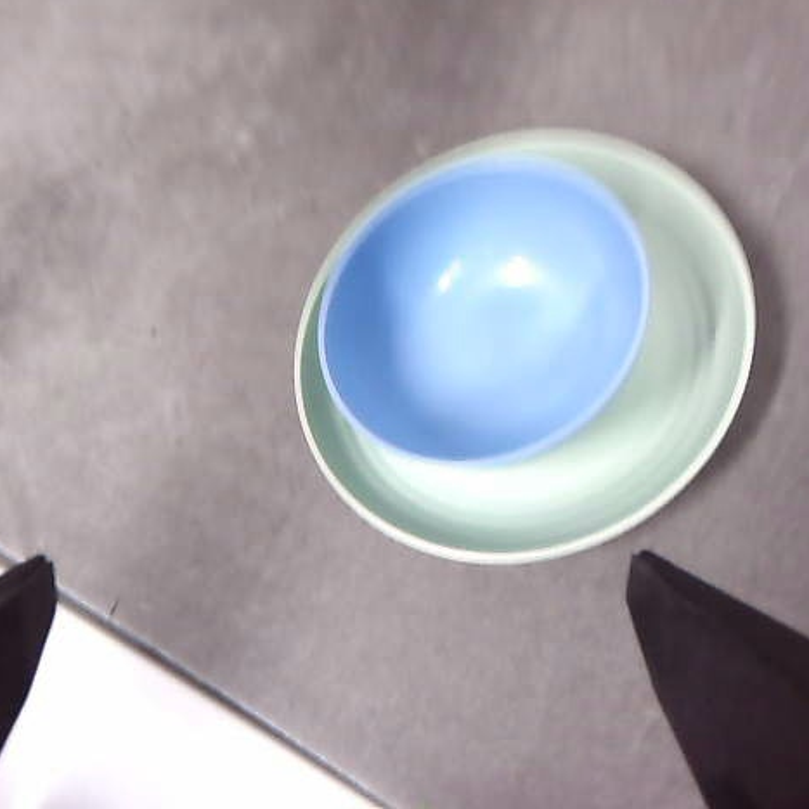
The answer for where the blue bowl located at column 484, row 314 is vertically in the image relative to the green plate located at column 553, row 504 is up.
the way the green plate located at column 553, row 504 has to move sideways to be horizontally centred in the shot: left.
